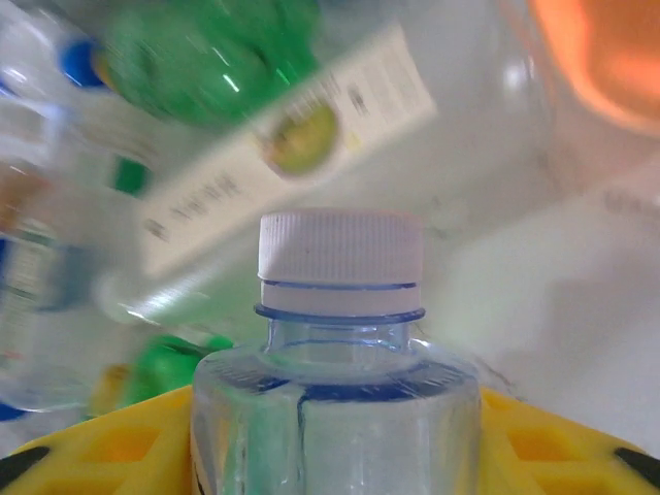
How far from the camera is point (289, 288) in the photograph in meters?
0.075

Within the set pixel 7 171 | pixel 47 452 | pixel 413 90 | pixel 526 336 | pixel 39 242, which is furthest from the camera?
pixel 7 171

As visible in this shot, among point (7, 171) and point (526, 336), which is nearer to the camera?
point (526, 336)

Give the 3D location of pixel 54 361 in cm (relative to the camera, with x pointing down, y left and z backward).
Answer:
(5.7, 14.1, -20.6)

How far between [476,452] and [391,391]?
1.7cm

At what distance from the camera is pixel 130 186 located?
0.728 feet

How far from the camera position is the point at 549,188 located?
0.493 feet

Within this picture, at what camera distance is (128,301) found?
16.8 centimetres

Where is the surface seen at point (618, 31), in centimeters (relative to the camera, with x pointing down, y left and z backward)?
(-7.9, -10.4, -14.5)

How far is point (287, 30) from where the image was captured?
0.538ft

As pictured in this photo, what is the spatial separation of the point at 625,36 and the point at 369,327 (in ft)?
0.496

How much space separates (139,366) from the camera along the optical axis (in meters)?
0.158

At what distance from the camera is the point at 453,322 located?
0.159 metres

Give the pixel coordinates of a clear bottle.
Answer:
(337, 383)

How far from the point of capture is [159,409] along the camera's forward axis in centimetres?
7.6

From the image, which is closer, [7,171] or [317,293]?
[317,293]

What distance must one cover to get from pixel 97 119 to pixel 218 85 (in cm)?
9.5

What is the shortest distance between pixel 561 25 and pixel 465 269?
101 millimetres
